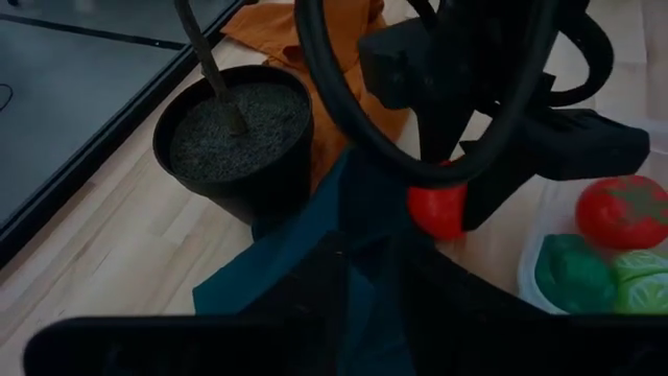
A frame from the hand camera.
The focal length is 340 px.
Looking at this photo, what's the depth of the spot at 73,117? A rough figure will do.
The depth at the spot at 73,117 is 192 cm.
What is the distance between the camera and the spot at 293,230? A rough figure will do.
The z-distance from the camera to the spot at 293,230 is 24 cm.
Where along the depth axis is the fruit at 436,209, counting from the camera? A rough figure will do.
Measured from the camera, the fruit at 436,209 is 24 cm away.
What's the camera's distance to the spot at 79,261? A rough figure will do.
The z-distance from the camera to the spot at 79,261 is 31 cm.
